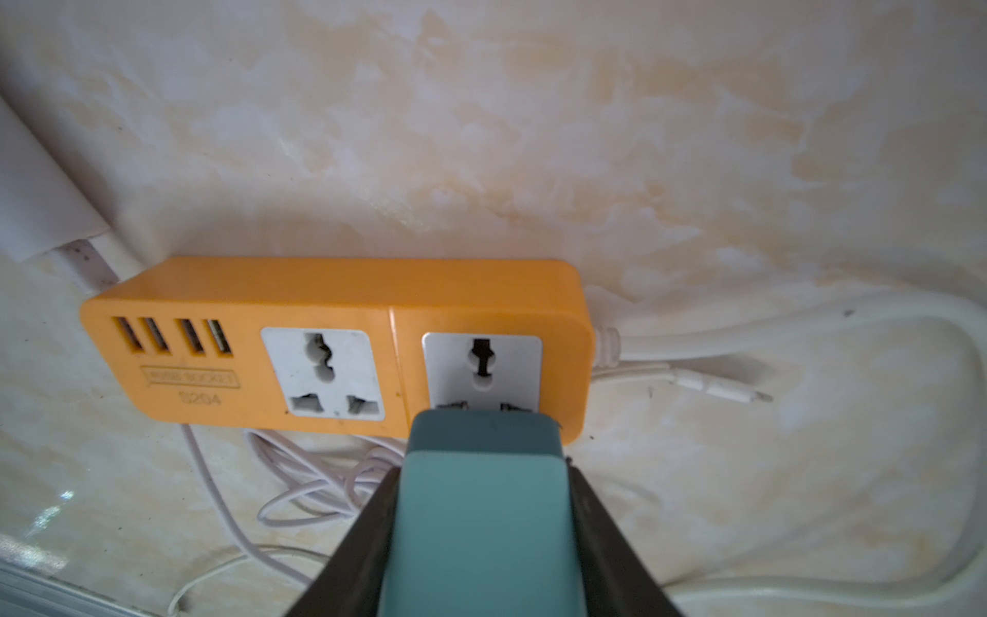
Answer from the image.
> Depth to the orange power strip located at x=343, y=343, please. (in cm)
9.8cm
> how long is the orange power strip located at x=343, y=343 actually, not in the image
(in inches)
6.0in
